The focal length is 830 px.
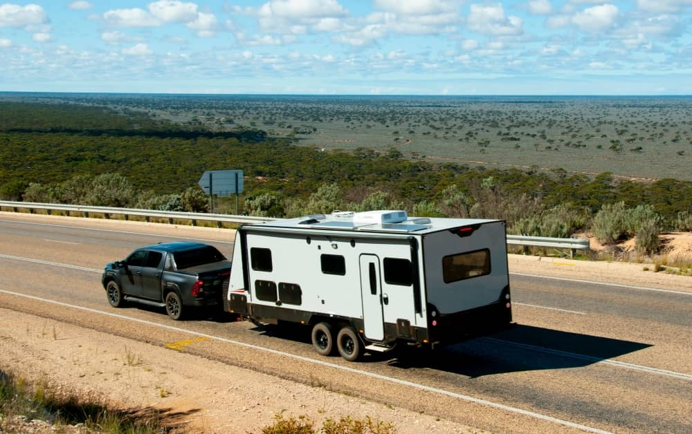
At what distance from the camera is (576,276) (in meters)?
19.6

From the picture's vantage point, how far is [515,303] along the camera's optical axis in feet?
55.0

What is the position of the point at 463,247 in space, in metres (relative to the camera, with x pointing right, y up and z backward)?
(1.71, -0.44, -12.08)

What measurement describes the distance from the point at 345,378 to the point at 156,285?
625 cm

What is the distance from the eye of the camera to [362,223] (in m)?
12.9

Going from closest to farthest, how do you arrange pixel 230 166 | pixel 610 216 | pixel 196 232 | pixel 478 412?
pixel 478 412 < pixel 610 216 < pixel 196 232 < pixel 230 166

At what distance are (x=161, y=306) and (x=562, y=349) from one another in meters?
7.99

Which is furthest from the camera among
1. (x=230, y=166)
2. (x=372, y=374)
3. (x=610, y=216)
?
(x=230, y=166)

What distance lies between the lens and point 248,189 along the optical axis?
53.2 meters

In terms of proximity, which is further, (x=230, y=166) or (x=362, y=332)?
(x=230, y=166)

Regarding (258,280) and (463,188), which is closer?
(258,280)

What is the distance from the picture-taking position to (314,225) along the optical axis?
13148 mm

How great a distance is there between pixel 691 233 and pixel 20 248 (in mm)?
21402

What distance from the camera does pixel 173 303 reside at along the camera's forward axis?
16.4m

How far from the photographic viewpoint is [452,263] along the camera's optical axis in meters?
11.9

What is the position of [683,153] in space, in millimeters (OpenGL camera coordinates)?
(30879, 5796, -75750)

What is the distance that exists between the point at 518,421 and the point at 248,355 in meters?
5.13

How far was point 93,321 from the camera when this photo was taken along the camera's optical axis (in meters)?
16.4

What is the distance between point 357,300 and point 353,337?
2.11 feet

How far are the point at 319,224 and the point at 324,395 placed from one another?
3227 mm

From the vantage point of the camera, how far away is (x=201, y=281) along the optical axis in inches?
619

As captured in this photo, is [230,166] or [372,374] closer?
[372,374]

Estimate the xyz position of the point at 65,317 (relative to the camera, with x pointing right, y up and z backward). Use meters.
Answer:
(-5.66, -2.03, -16.70)
